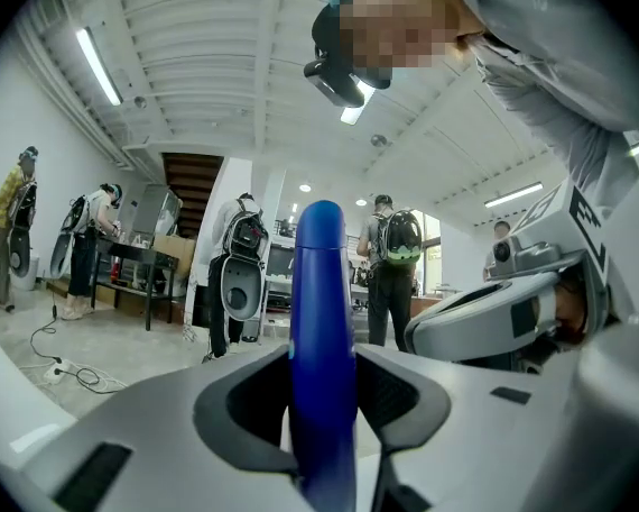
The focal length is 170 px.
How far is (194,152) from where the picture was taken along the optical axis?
87.11 inches

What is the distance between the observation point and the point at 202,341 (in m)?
1.389

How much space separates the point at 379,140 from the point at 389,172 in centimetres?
116.6

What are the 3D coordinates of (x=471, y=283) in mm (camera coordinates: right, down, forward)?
(4265, 725, 3777)

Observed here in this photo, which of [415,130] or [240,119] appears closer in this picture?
[415,130]

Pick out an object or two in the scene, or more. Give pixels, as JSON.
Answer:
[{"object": "bottle", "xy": [323, 347]}]

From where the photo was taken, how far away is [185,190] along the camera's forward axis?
9.440 ft

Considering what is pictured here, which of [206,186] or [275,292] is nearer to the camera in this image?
[275,292]

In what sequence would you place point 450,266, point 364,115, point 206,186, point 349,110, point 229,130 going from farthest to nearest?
point 450,266, point 206,186, point 229,130, point 364,115, point 349,110

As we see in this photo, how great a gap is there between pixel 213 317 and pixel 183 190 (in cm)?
323.8

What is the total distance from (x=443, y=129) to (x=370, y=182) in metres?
1.469

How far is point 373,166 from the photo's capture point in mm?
2627

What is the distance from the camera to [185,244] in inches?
76.38

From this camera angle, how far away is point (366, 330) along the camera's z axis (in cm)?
241.4

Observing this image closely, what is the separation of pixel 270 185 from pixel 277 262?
1119 mm

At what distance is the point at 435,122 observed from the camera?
146.6 centimetres

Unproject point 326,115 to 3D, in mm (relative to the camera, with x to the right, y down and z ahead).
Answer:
(92, -1835, 1861)

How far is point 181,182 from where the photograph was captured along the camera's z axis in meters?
2.689
